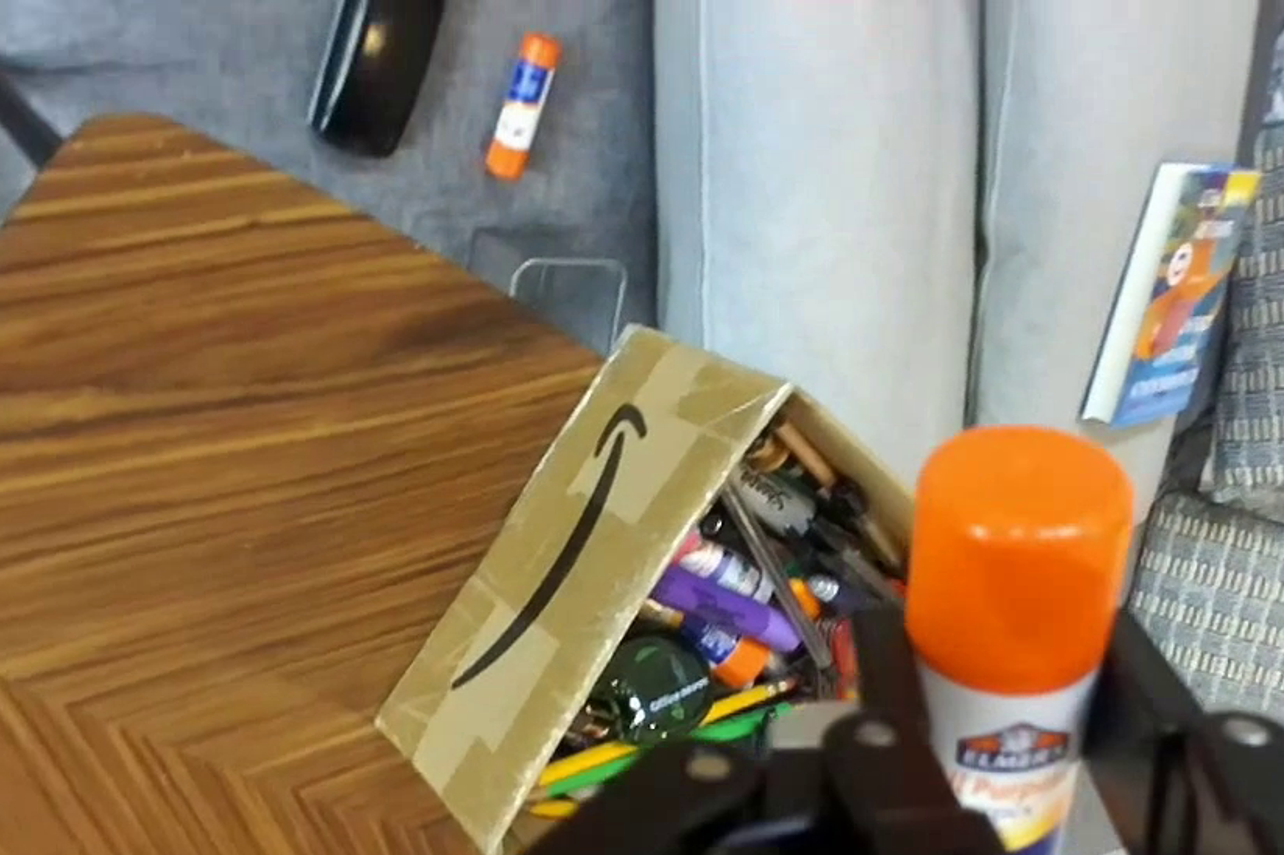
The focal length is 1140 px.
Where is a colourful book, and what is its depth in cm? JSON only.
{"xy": [1174, 296], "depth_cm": 119.8}
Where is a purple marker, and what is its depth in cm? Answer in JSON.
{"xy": [720, 605], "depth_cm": 47.5}
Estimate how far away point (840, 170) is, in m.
0.95
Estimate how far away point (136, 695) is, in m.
0.40
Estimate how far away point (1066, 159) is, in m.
1.05
